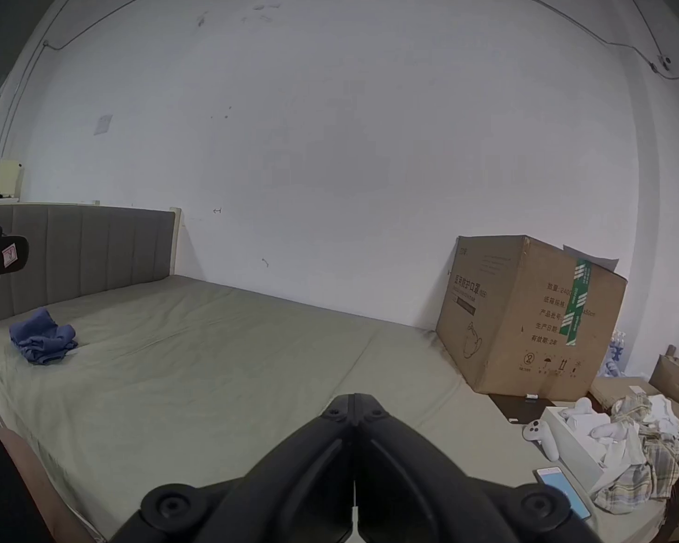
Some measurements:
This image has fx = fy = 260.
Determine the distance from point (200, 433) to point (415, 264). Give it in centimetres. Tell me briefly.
The distance is about 115.1 cm.
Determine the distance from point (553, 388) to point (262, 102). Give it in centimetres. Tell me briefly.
The distance is about 189.2 cm.
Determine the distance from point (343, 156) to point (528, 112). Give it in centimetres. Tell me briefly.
The distance is about 113.0 cm.
